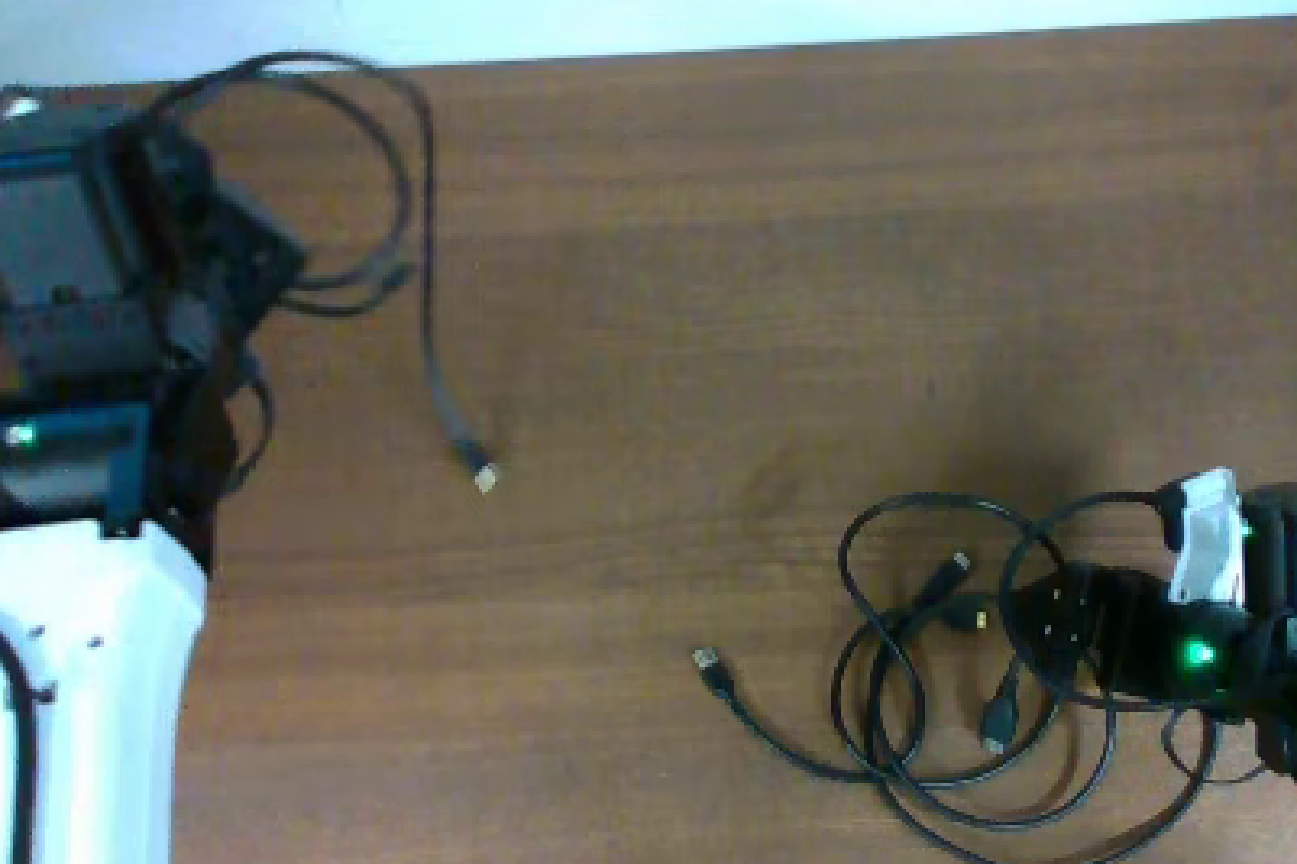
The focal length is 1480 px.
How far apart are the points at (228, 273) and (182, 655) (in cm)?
20.7
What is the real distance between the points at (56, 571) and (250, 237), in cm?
22.1
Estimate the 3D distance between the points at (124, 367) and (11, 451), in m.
0.057
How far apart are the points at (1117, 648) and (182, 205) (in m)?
0.509
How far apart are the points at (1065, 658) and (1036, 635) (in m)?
0.034
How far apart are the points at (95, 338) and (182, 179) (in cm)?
12.6
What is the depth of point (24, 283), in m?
0.507
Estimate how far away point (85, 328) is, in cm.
51.8
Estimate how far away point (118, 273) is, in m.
0.516
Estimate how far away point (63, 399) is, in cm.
49.6
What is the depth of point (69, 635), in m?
0.455
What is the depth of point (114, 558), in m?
0.466
